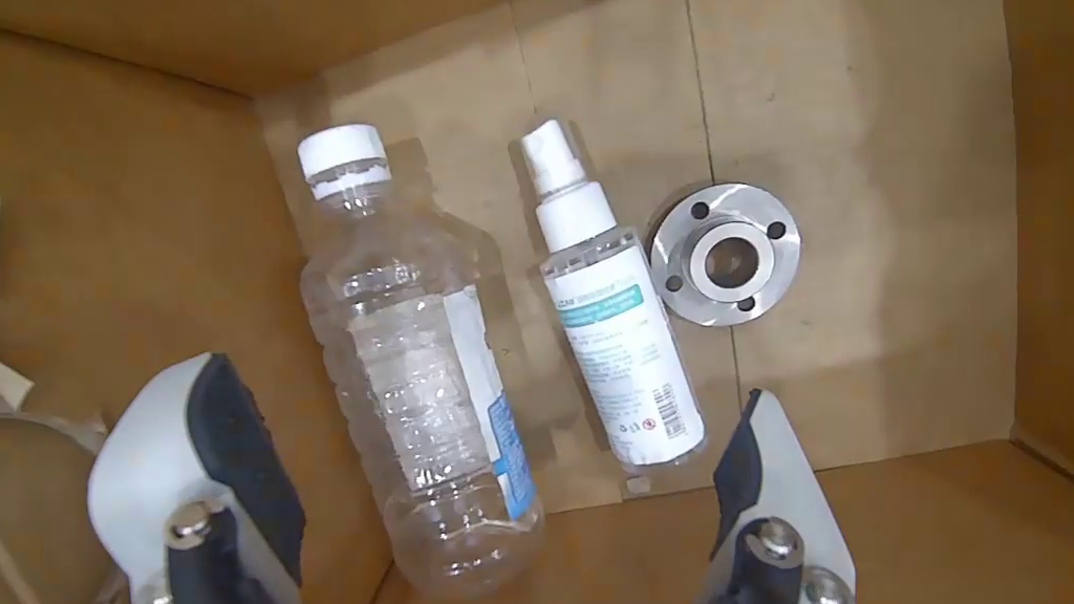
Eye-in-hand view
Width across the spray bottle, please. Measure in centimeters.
3.6 cm
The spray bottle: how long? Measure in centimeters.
13.5 cm
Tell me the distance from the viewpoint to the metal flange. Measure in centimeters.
19.8 cm
